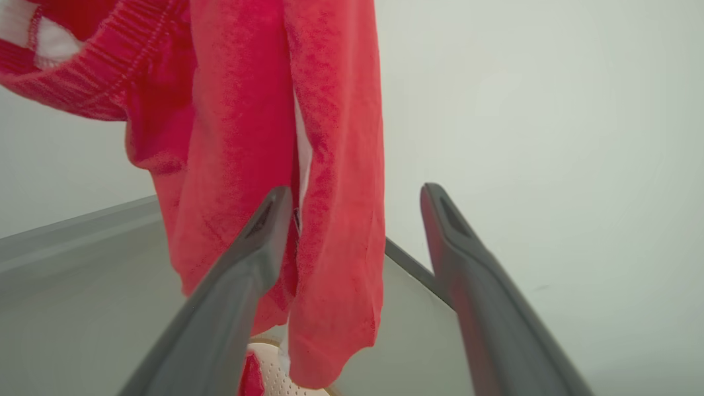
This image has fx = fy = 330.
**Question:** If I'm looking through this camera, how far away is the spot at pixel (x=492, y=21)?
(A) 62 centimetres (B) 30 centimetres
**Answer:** (A) 62 centimetres

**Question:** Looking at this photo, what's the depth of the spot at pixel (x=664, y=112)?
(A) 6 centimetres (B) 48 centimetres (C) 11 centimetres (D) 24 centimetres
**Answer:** (B) 48 centimetres

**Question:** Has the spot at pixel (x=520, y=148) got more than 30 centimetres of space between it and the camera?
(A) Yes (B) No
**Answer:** (A) Yes

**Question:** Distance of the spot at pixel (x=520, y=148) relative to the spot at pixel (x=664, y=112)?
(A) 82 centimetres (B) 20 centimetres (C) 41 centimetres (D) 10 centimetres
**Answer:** (B) 20 centimetres

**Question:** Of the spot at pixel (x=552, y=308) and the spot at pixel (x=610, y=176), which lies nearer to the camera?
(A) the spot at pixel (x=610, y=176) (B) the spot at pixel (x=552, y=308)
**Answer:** (A) the spot at pixel (x=610, y=176)

